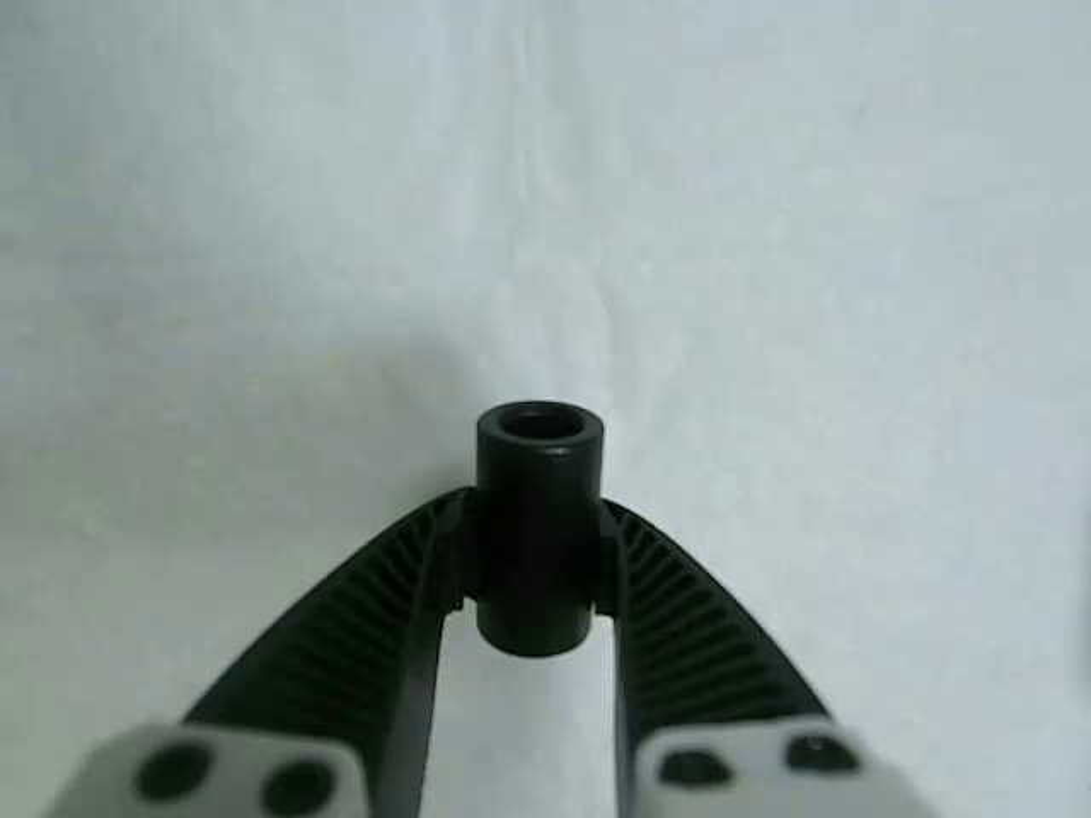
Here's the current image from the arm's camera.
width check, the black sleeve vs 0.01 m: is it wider Yes.
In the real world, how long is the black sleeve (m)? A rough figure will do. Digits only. 0.04
